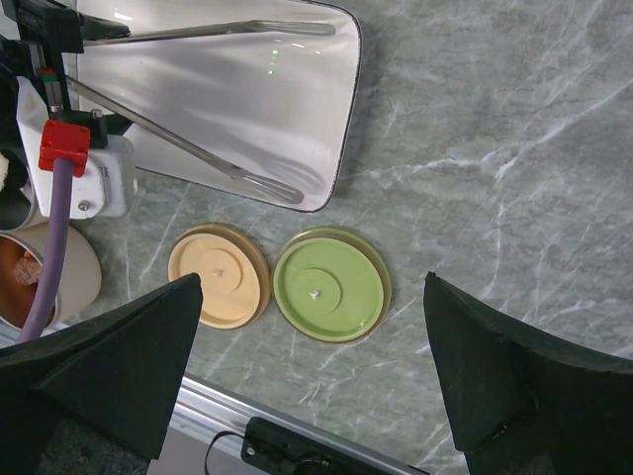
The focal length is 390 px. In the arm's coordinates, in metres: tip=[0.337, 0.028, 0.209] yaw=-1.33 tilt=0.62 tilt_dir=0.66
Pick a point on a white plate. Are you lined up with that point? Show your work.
White plate: pixel (262, 99)
Spot straight below the gripper: (386, 187)
Gap right in the picture ~ -0.104 m
Gap up in the picture ~ 0.072 m
Picture right, in the arm's axes = (cos(yaw), sin(yaw)) = (cos(-1.33), sin(-1.33)) = (0.238, -0.971)
Picture up, in the arm's axes = (-sin(yaw), cos(yaw)) = (0.971, 0.238)
Move = gap right * picture right + gap up * picture up = -0.104 * (0.238, -0.971) + 0.072 * (0.971, 0.238) = (0.045, 0.118) m
Target = tip + move = (0.337, 0.028) + (0.045, 0.118) = (0.382, 0.146) m
Distance to move = sqrt(0.045**2 + 0.118**2) = 0.126 m
Lined up (within 0.02 m)? 0.126 >= 0.02, so no
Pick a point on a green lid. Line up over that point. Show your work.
Green lid: pixel (328, 287)
Spot straight below the gripper: (386, 187)
Gap right in the picture ~ -0.048 m
Gap up in the picture ~ -0.093 m
Picture right, in the arm's axes = (cos(yaw), sin(yaw)) = (cos(-1.33), sin(-1.33)) = (0.238, -0.971)
Picture up, in the arm's axes = (-sin(yaw), cos(yaw)) = (0.971, 0.238)
Move = gap right * picture right + gap up * picture up = -0.048 * (0.238, -0.971) + (-0.093) * (0.971, 0.238) = (-0.102, 0.024) m
Target = tip + move = (0.337, 0.028) + (-0.102, 0.024) = (0.235, 0.052) m
Distance to move = sqrt((-0.102)**2 + 0.024**2) = 0.105 m
Already lined up (within 0.02 m)? 0.105 >= 0.02, so no
